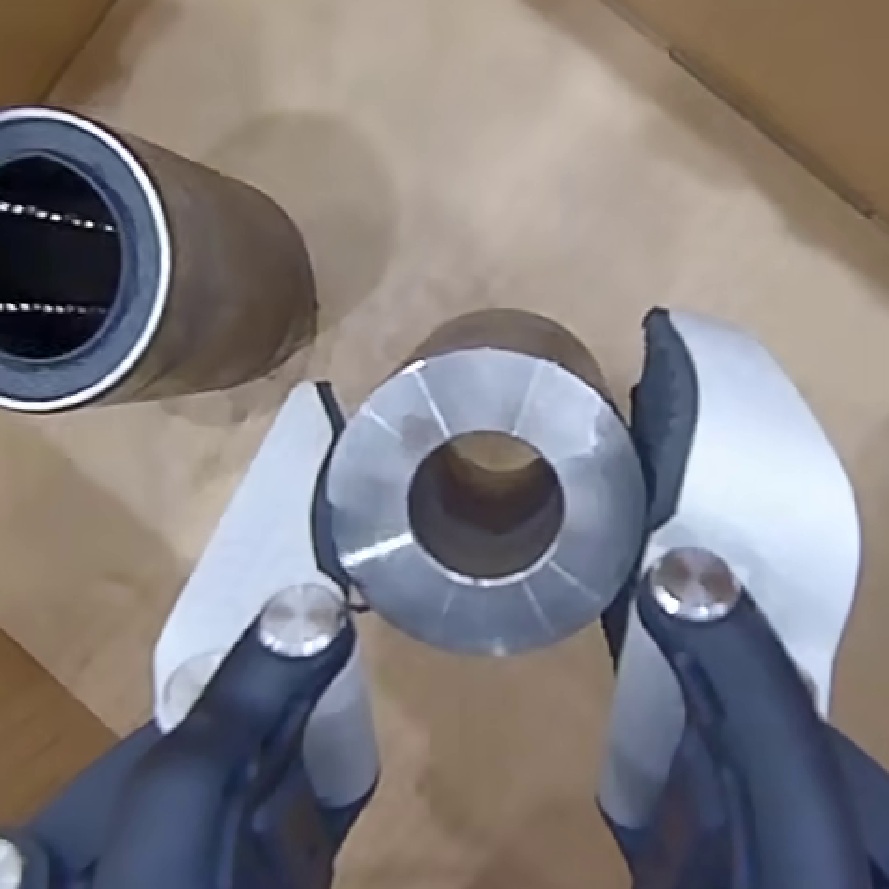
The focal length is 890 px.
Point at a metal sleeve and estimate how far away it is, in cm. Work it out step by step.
Pixel: (396, 551)
Opposite edges: (439, 646), (531, 356)
Apparent size = sqrt((531 - 439)^2 + (646 - 356)^2) = 304 px
Physical size: about 3.6 cm
Distance = focal length * physical size / apparent size = 890 * 3.6 / 304 = 10.5 cm
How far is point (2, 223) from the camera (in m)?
0.16
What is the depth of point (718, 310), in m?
0.20
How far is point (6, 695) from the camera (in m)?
0.21
